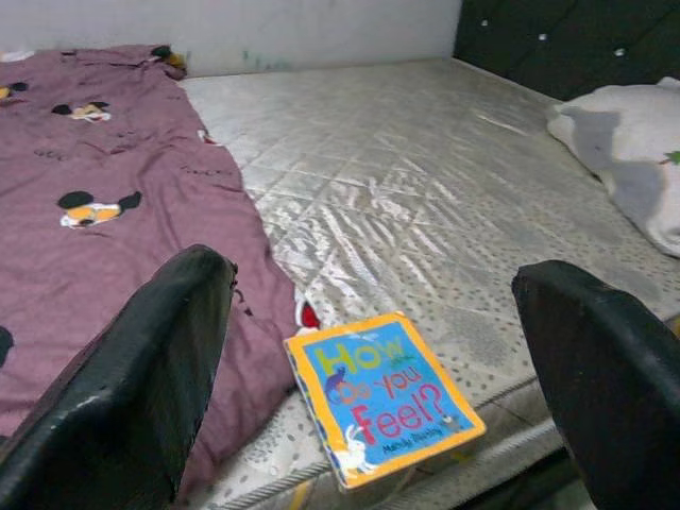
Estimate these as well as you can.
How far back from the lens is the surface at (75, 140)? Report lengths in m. 0.903 meters.
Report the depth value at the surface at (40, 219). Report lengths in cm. 69.1 centimeters.
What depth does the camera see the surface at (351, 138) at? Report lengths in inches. 40.8 inches.
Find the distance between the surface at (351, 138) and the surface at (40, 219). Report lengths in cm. 65.0 centimeters.
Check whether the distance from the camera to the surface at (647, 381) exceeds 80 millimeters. No.
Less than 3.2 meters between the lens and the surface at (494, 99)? Yes.
